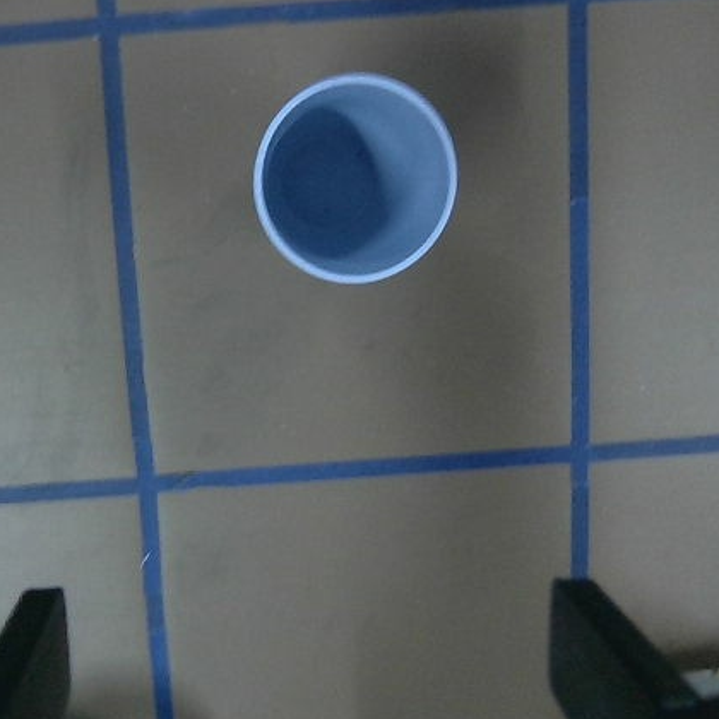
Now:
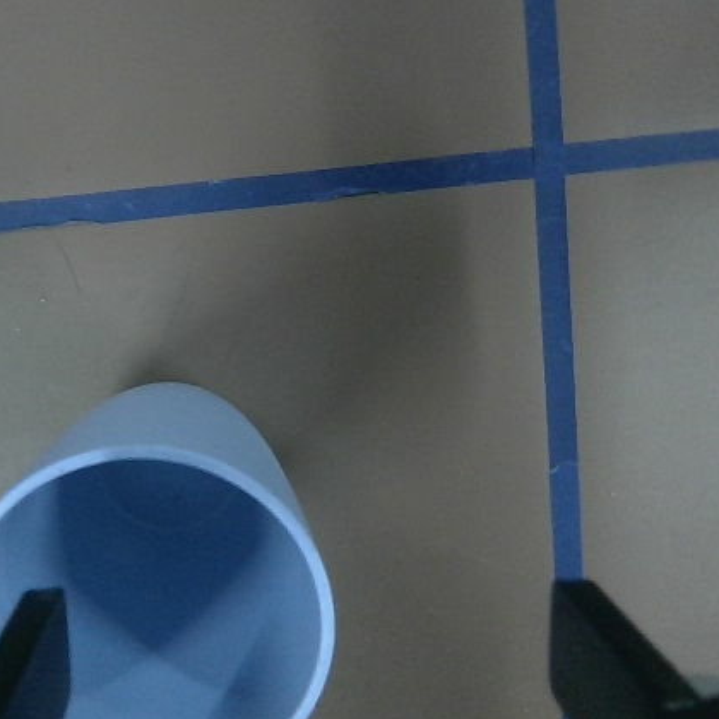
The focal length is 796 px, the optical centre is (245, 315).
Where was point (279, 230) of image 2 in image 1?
[403, 32]
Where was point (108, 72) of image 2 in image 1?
out of view
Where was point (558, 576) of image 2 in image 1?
[572, 278]
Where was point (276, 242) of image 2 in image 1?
[401, 40]
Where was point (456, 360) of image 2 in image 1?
[512, 124]
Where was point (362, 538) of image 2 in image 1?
[445, 243]
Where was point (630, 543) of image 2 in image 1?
[622, 255]
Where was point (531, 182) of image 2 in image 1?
[565, 4]
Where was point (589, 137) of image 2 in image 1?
out of view
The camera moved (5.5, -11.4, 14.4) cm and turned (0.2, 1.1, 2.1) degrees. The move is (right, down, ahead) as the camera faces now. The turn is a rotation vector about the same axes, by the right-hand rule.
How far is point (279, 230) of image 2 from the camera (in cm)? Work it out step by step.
In image 1: (403, 32)
Lens distortion: small
With the camera's turn undone = (403, 32) rotated by (-0.2, -1.1, -2.1) degrees = (377, 31)
Shift in y = 31 - 230 = -199 px
Pixels from centre = 31 - 315 = -284 px
Depth = (focal length · move down - pixels from centre · move ahead) / shift = (796 · (-11.4) - (-284) · 14.4) / (-199) = (-9074.4 - (-4089.6)) / (-199) = -4984.8 / (-199) = 25.0 cm
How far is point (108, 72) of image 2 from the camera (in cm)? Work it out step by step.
In image 1: out of view, so can't triangulate
Estimated depth ≈ 24.2 cm
